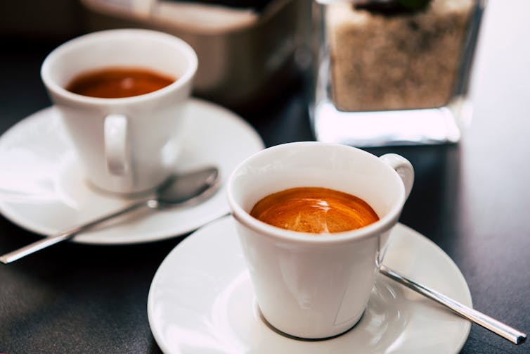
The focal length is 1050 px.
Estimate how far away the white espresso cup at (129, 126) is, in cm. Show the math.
Edges: (122, 29), (122, 196)
Real span across the view ≈ 7.8 cm
Span in the image = 196 - 29 = 167 px
Depth = focal length * real span / span in the image = 1050 * 7.8 / 167 = 49.0 cm
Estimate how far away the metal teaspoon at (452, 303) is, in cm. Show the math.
Edges: (378, 268), (524, 341)
Real span across the view ≈ 6.1 cm
Span in the image = sqrt((524 - 378)^2 + (341 - 268)^2) = 163 px
Depth = focal length * real span / span in the image = 1050 * 6.1 / 163 = 39.3 cm
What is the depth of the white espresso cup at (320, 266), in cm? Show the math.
Edges: (320, 142), (320, 339)
Real span across the view ≈ 7.4 cm
Span in the image = 339 - 142 = 197 px
Depth = focal length * real span / span in the image = 1050 * 7.4 / 197 = 39.4 cm
